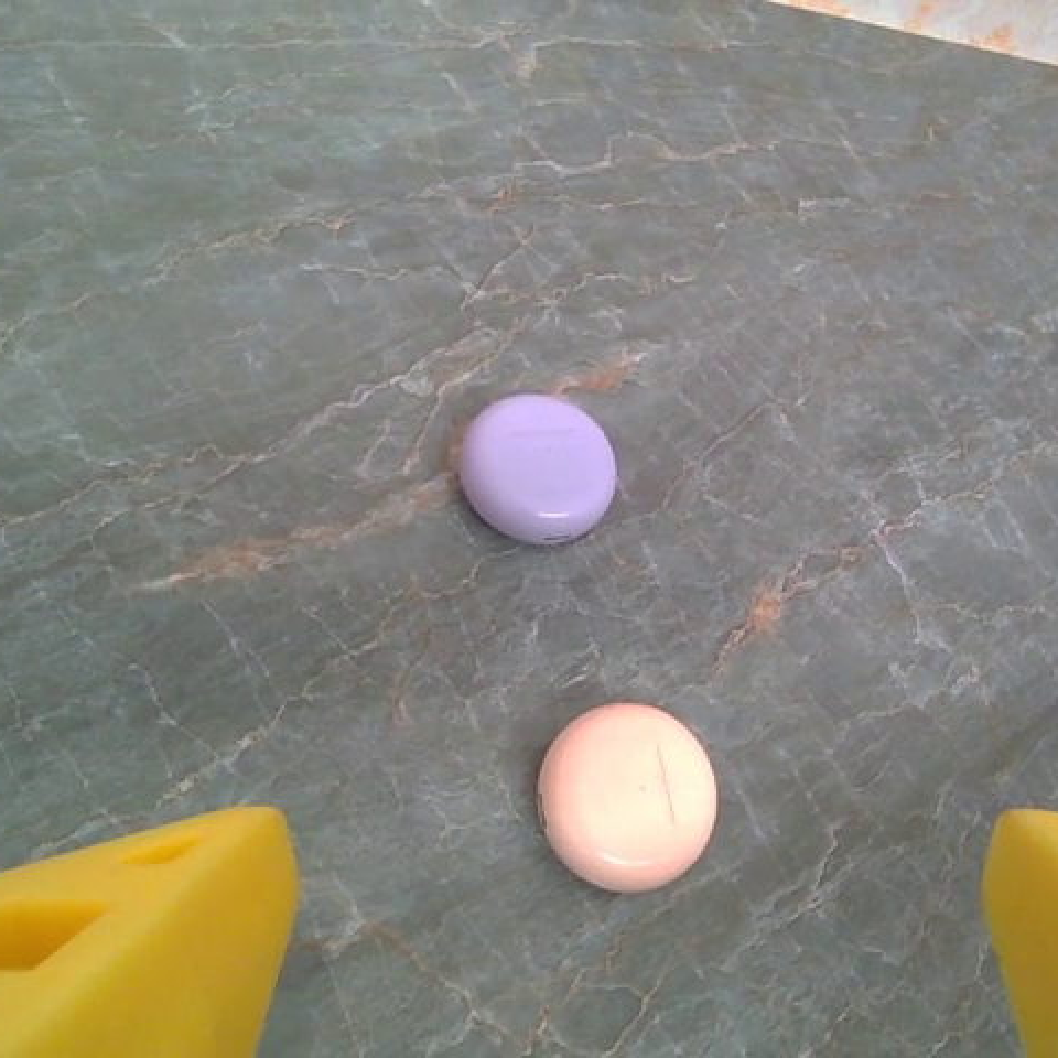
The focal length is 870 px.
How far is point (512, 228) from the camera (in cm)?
32.8
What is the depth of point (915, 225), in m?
0.423
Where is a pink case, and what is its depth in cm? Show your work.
Location: (629, 796)
Edges: (628, 704), (628, 891)
Span in the image = 891 - 704 = 187 px
Actual span ≈ 4.8 cm
Depth = focal length * actual span / span in the image = 870 * 4.8 / 187 = 22.3 cm
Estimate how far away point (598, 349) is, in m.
0.317
